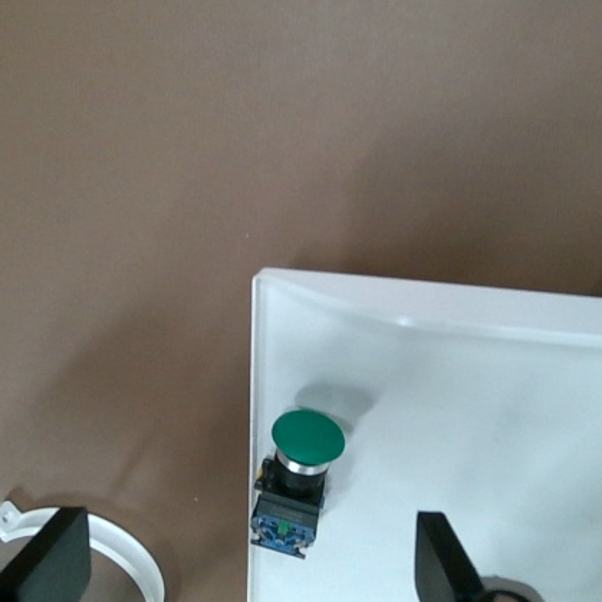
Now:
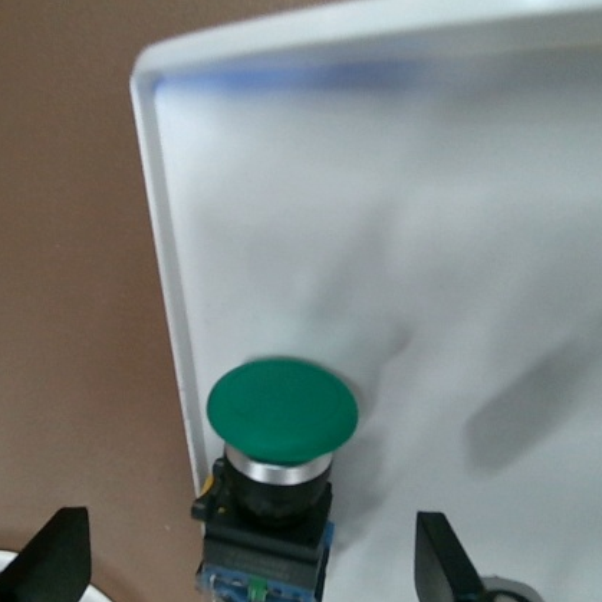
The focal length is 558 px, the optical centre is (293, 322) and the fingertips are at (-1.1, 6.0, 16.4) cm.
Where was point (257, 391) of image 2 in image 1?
[297, 426]
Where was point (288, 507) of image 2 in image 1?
[306, 486]
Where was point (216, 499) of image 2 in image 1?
[266, 479]
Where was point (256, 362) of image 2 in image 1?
[297, 411]
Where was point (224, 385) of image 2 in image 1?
[281, 422]
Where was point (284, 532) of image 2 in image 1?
[303, 498]
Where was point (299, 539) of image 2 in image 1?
[310, 502]
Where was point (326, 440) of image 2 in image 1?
[329, 455]
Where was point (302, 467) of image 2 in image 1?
[315, 467]
